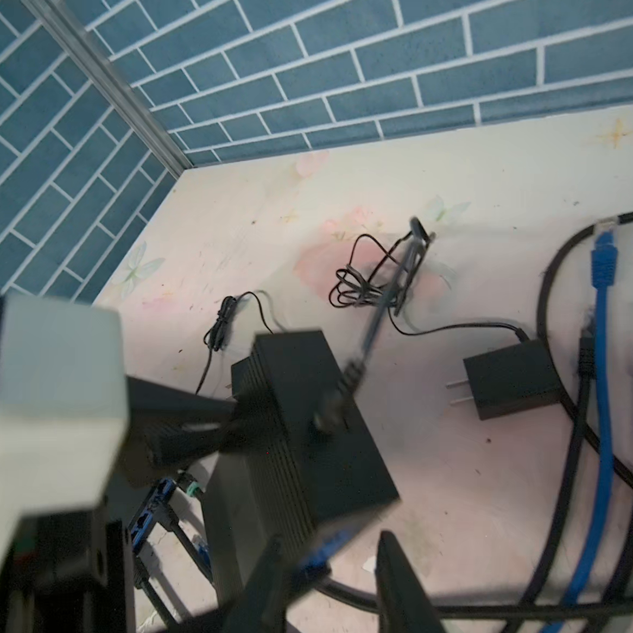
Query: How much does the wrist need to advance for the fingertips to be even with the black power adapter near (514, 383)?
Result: 12.9 centimetres
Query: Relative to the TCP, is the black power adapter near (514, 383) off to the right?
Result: yes
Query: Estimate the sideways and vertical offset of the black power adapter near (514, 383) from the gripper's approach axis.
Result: 11.8 centimetres right, 3.6 centimetres down
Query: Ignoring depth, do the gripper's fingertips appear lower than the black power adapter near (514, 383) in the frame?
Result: yes
